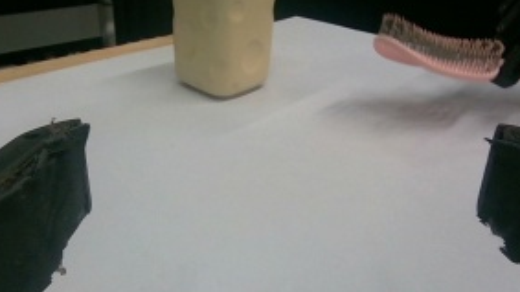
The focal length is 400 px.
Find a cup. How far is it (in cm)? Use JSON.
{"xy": [223, 0], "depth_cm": 35.2}
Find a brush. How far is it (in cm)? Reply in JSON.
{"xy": [465, 59], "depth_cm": 35.3}
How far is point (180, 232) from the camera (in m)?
0.233
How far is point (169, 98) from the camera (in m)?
0.399
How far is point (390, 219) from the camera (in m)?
0.253
